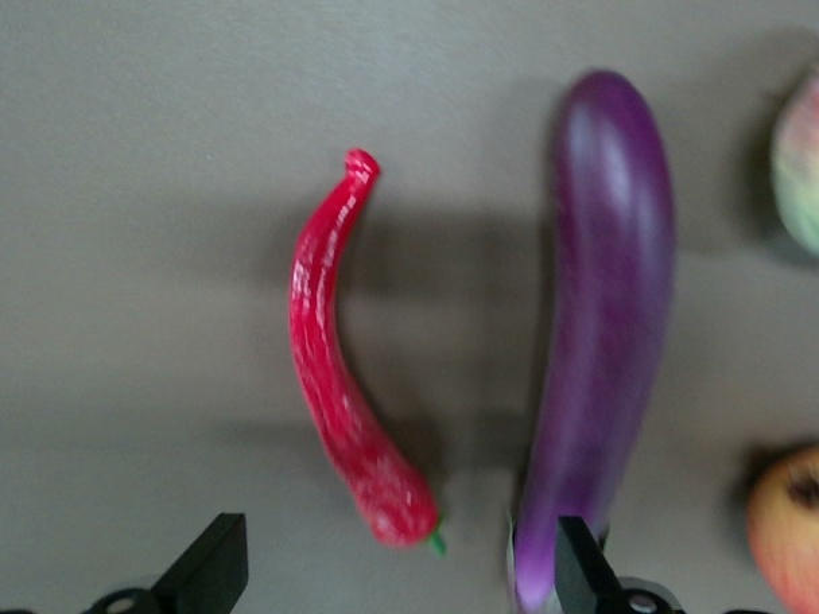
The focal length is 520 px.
(1) What's the approach-axis offset to the chili at 338,365 from the fingertips?
[a] 0.098 meters [b] 0.159 meters [c] 0.038 meters [d] 0.061 meters
Solution: c
(2) Going 0.01 meters along the direction the fingers point: short of the eggplant at 600,338 still?
[a] Yes [b] No
Solution: a
(3) does the gripper need to shift right to line up with the chili at 338,365
[a] No [b] Yes
Solution: a
(4) Gripper-to-eggplant at 600,338 alignment offset, please.
[a] 0.067 meters to the right and 0.057 meters up [b] 0.067 meters to the left and 0.057 meters up [c] 0.067 meters to the right and 0.057 meters down [d] 0.067 meters to the left and 0.057 meters down
Solution: a
(5) At what distance from the camera does the red fruit at 808,540 appear?
[a] 0.211 meters [b] 0.308 meters
Solution: a
(6) how much do we translate the arm in the plane perpendicular to the gripper's axis to target the red fruit at 808,540
[a] 0.163 meters to the left and 0.028 meters up [b] 0.163 meters to the left and 0.028 meters down [c] 0.163 meters to the right and 0.028 meters up [d] 0.163 meters to the right and 0.028 meters down
Solution: d
